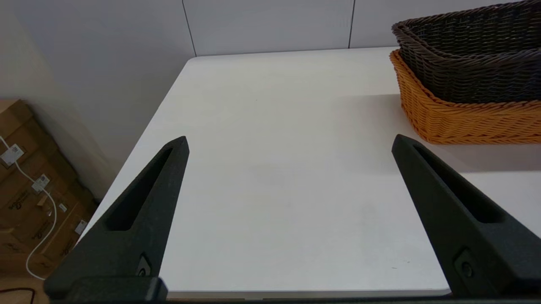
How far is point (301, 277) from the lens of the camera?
0.899 feet

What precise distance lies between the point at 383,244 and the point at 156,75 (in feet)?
2.317

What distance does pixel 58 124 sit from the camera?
86.4 centimetres

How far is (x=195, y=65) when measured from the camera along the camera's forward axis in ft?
2.195

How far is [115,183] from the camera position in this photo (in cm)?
37.4

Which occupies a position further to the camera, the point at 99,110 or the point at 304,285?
the point at 99,110

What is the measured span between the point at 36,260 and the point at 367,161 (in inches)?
42.09

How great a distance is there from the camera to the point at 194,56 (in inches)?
28.09

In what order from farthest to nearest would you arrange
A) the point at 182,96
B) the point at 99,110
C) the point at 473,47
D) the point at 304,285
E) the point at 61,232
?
the point at 61,232 > the point at 99,110 > the point at 182,96 > the point at 473,47 > the point at 304,285

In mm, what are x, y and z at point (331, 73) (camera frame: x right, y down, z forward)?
(126, -184, 605)

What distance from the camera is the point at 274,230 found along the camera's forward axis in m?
0.315

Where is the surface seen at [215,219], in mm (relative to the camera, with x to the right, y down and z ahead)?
(-72, 77, 331)

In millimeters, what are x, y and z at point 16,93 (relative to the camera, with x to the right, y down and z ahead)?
(-752, -181, 789)

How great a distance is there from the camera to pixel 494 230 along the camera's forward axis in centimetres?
7.2

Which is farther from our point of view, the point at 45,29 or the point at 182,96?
the point at 45,29

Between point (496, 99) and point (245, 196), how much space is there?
1.158 feet

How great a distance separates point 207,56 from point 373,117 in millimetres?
455

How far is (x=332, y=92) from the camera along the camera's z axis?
54.5 cm

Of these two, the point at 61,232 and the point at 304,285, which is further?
the point at 61,232

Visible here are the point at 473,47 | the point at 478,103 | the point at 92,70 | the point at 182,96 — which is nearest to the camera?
the point at 478,103

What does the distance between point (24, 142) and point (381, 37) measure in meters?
1.075

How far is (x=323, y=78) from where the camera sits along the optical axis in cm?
58.9

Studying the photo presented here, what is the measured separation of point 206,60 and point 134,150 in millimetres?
351
